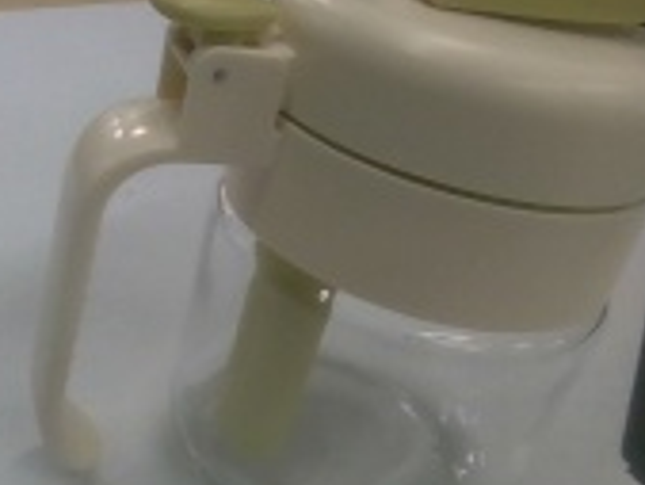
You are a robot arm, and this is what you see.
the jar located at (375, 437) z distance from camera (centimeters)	16.6
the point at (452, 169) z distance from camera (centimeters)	13.6
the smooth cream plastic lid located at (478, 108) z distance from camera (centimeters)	13.3
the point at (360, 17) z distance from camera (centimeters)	13.9
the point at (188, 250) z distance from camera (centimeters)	28.3
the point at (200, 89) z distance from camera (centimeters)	13.6
